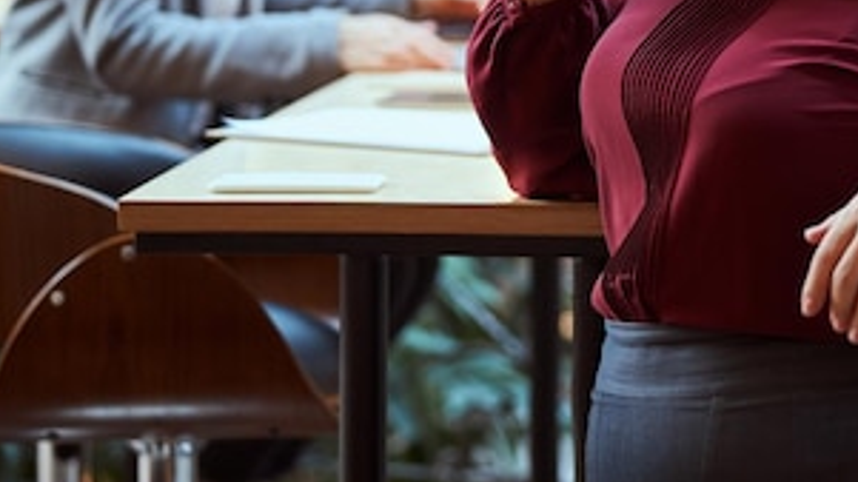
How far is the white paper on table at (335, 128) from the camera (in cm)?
273.2
